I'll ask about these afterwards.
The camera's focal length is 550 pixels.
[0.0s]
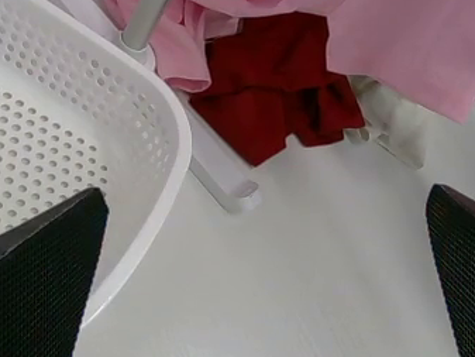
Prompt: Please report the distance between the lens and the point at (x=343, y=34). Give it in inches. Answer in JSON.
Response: {"answer_in": 17.0}

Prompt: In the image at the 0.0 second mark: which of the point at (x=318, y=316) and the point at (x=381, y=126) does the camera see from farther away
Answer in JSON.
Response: {"answer": "point at (x=381, y=126)"}

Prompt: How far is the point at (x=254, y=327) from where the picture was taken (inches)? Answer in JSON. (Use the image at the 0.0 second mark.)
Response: {"answer_in": 18.6}

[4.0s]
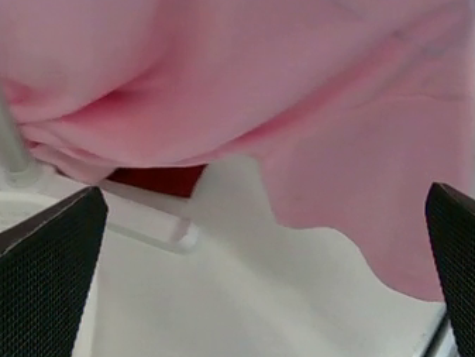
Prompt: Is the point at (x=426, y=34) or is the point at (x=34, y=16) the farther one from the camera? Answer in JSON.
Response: {"answer": "point at (x=34, y=16)"}

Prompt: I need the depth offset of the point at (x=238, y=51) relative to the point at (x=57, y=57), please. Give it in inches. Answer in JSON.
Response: {"answer_in": -3.9}

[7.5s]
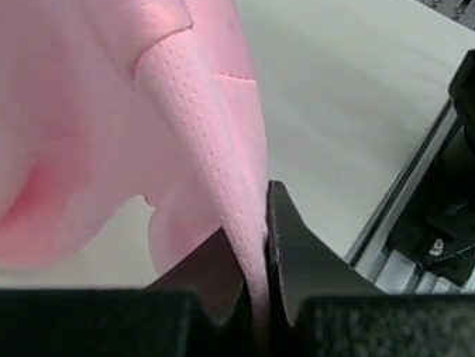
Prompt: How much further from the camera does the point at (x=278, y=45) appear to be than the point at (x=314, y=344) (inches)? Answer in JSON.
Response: {"answer_in": 20.2}

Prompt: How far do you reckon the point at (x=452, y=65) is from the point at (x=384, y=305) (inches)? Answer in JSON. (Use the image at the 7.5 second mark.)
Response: {"answer_in": 22.9}

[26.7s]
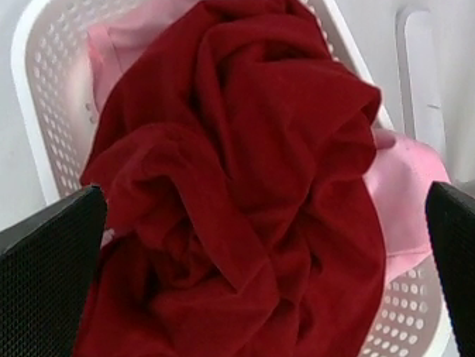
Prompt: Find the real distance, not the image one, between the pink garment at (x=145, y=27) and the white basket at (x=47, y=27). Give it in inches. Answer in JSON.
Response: {"answer_in": 3.2}

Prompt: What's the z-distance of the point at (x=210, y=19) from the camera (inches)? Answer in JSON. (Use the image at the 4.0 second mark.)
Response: {"answer_in": 13.9}

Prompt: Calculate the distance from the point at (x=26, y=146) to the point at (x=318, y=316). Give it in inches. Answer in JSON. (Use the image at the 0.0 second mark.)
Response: {"answer_in": 11.5}

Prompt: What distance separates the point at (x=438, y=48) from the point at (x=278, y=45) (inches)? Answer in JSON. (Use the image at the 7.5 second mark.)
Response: {"answer_in": 6.9}

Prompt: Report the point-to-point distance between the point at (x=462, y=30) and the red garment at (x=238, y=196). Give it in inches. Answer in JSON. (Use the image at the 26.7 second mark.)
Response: {"answer_in": 12.7}

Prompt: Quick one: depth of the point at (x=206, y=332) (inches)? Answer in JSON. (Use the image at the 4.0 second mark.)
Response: {"answer_in": 19.8}

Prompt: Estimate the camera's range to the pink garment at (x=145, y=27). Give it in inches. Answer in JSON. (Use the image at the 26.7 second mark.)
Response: {"answer_in": 17.5}

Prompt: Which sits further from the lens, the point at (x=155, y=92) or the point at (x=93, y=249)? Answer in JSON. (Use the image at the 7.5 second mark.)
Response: {"answer": "point at (x=93, y=249)"}

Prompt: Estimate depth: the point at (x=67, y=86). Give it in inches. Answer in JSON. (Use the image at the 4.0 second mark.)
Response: {"answer_in": 18.1}

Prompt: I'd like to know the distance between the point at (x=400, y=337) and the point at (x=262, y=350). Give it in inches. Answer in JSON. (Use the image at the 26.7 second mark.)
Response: {"answer_in": 4.2}

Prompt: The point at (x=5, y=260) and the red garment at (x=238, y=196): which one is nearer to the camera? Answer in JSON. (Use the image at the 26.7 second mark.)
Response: {"answer": "point at (x=5, y=260)"}

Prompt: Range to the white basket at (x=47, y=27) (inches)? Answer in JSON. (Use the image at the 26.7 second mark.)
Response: {"answer_in": 15.5}

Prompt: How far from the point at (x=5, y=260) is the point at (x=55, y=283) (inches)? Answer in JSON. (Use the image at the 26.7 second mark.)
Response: {"answer_in": 0.9}

